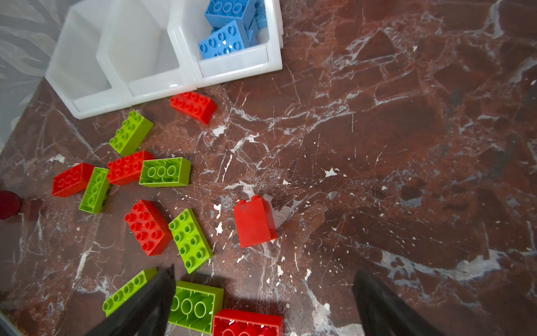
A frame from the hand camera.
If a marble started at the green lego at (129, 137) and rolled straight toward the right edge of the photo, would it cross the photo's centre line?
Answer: Yes
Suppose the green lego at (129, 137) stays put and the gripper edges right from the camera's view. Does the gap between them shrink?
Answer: No
